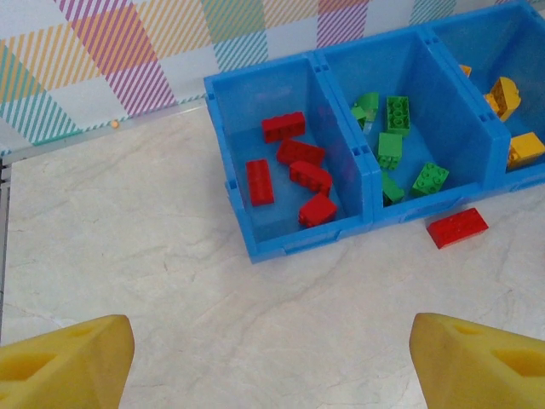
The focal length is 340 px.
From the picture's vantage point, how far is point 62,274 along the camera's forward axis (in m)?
0.455

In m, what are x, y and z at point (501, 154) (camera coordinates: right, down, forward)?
(0.267, -0.058, 0.378)

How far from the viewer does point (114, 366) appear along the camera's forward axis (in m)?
0.084

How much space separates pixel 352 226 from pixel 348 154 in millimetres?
83

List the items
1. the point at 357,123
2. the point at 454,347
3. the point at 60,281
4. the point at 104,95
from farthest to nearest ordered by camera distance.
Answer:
the point at 104,95 > the point at 60,281 > the point at 357,123 > the point at 454,347

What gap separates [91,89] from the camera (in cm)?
52.4

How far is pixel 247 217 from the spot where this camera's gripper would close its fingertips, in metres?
0.269

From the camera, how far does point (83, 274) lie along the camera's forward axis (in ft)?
1.485

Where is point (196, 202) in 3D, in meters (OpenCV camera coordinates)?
(-0.104, -0.005, 0.489)

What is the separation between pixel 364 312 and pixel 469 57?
16.94 inches

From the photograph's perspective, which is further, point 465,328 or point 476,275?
point 476,275

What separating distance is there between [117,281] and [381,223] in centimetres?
35.1

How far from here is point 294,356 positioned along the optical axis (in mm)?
389

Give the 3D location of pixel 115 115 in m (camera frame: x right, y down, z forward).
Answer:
(-0.265, -0.157, 0.579)

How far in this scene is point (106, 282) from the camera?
17.53 inches

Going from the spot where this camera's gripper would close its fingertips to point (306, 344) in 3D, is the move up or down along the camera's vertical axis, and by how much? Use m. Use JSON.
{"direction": "down", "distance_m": 0.129}

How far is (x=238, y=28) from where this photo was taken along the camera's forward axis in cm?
51.1

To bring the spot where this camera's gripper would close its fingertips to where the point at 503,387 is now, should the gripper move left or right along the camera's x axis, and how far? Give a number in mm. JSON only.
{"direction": "right", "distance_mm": 41}

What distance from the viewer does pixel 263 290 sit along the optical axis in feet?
1.395

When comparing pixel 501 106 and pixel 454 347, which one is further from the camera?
pixel 501 106

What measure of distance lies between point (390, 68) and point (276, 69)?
0.597ft

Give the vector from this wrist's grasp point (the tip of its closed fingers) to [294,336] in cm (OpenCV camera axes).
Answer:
(3.1, 12.1, 30.6)

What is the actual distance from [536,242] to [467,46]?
30.1 centimetres

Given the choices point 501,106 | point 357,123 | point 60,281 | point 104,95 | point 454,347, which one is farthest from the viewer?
point 104,95

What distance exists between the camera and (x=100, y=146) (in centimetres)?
54.8

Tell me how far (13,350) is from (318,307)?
0.372m

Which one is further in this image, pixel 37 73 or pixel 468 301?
pixel 37 73
